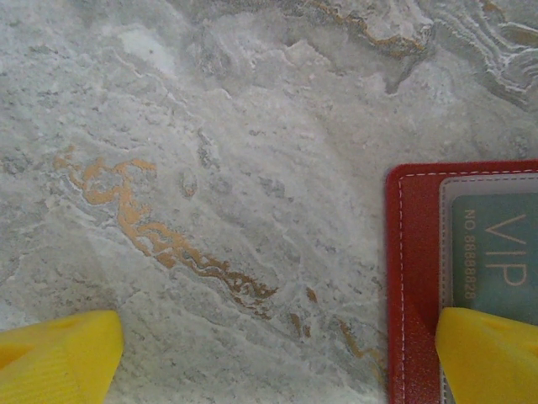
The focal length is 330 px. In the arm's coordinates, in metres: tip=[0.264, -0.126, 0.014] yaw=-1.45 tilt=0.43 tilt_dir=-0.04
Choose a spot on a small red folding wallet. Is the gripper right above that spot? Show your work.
Small red folding wallet: at (417, 277)
Where the gripper would land: (277, 322)
Error right in the image ≈ 0.040 m
Error up in the image ≈ 0.013 m
Image right, in the arm's axes = (cos(yaw), sin(yaw)) = (cos(-1.45), sin(-1.45)) = (0.121, -0.993)
Image up, in the arm's axes = (-sin(yaw), cos(yaw)) = (0.993, 0.121)
Move = error right × image right + error up × image up = 0.040 × (0.121, -0.993) + 0.013 × (0.993, 0.121) = (0.018, -0.038) m
Target = tip + move = (0.264, -0.126) + (0.018, -0.038) = (0.282, -0.164) m
Distance to move = √(0.018² + (-0.038)²) = 0.042 m
Lined up (within 0.02 m)? 0.042 ≥ 0.02, so no
